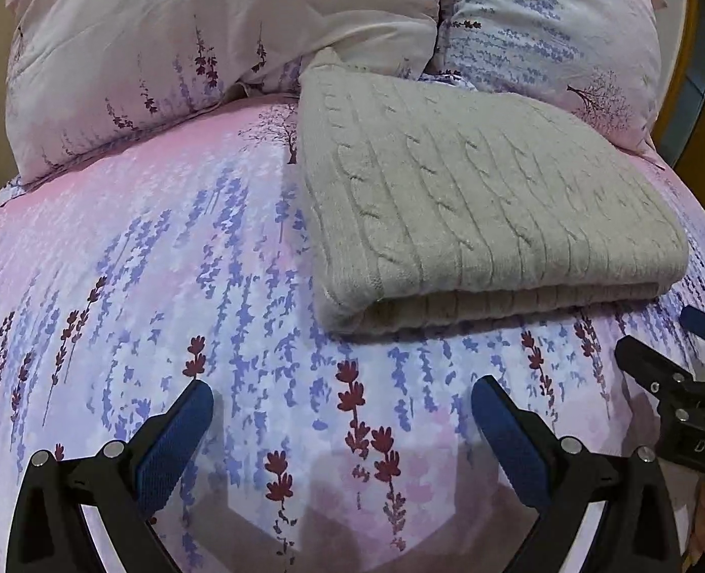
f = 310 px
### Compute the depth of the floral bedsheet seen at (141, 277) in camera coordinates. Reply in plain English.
Relative to the camera, the floral bedsheet seen at (141, 277) sits at a depth of 14.2 centimetres.

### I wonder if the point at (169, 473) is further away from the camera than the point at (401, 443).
no

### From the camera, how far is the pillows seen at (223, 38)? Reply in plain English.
Looking through the camera, the pillows seen at (223, 38) is about 18.7 centimetres away.

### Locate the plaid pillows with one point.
I can't find the plaid pillows in this picture.

